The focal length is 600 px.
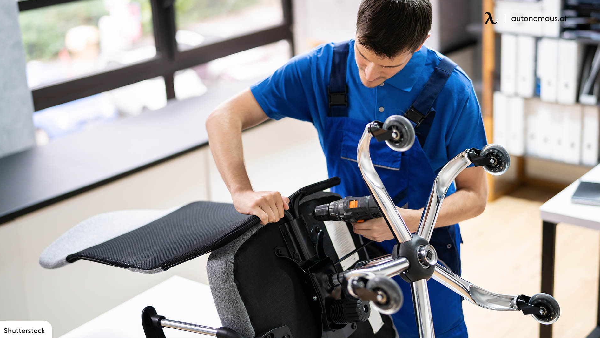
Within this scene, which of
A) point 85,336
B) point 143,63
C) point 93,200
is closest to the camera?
point 85,336

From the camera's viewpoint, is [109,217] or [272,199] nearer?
[272,199]

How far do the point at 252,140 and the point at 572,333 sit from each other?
5.47 feet

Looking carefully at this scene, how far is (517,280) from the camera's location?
2.84 m

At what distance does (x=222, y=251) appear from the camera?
1.13 meters

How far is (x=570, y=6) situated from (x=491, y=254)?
131 cm

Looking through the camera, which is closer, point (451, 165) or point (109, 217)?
point (451, 165)

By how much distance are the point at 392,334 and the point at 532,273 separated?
1787mm

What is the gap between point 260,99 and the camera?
1.58 m

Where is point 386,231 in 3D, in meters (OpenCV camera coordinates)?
(0.17, 0.13, 1.22)

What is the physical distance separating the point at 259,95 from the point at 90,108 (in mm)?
2135

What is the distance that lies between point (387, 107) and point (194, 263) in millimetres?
1230

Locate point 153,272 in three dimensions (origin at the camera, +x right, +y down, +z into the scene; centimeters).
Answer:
(-28, 20, 114)

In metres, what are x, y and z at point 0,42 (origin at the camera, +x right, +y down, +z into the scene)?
(-1.22, -0.52, 2.47)

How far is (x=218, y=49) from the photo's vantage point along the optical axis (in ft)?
11.3

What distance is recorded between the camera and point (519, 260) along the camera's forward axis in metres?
3.02

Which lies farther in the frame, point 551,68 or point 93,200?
point 551,68

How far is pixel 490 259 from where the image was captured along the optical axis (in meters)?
3.04

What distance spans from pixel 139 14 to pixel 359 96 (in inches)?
82.5

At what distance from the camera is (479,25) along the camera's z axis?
136 inches

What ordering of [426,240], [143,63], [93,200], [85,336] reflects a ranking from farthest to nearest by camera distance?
[143,63], [93,200], [85,336], [426,240]

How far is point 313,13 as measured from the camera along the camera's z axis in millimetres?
3676

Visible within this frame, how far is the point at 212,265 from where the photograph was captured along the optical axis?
3.67 feet
